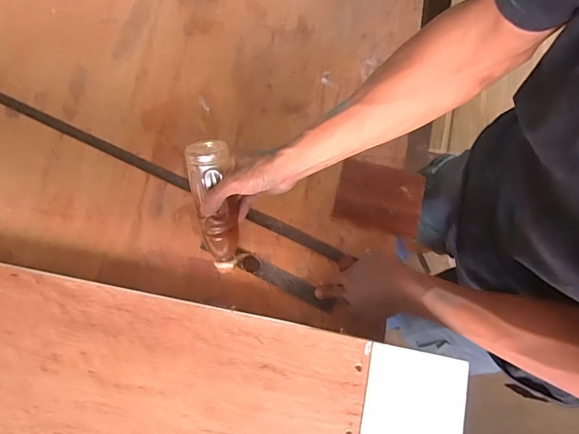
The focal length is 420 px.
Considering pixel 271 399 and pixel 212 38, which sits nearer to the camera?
pixel 271 399

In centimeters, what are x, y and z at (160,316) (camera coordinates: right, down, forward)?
(-13.2, 10.2, 42.6)

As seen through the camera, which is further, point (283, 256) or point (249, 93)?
point (249, 93)

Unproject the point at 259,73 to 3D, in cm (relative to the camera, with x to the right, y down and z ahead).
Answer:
(-5.3, -25.5, 73.7)

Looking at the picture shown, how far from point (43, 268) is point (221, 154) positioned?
14.00 inches

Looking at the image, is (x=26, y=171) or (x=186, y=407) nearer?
(x=186, y=407)

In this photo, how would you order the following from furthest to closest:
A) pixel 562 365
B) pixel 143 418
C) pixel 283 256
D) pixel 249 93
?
pixel 249 93
pixel 283 256
pixel 143 418
pixel 562 365

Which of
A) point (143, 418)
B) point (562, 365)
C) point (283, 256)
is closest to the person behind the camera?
point (562, 365)

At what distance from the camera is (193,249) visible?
66.8cm

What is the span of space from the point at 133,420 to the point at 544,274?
40.0 cm

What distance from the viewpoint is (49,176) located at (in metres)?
0.699

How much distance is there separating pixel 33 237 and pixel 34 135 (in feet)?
0.597

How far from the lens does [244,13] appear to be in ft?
2.536

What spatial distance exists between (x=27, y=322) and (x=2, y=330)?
0.086 feet

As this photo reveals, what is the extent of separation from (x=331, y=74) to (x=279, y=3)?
0.587ft

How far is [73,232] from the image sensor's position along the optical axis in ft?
2.206

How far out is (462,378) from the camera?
1.336 feet

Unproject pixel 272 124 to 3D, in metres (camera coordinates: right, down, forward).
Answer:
(-0.029, -0.161, 0.722)

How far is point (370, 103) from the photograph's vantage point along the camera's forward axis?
452 mm

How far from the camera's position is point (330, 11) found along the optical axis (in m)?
0.767

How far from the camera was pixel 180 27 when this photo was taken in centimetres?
77.0

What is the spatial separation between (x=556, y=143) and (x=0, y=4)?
3.155 feet

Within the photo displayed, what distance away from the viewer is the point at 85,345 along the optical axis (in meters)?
0.420
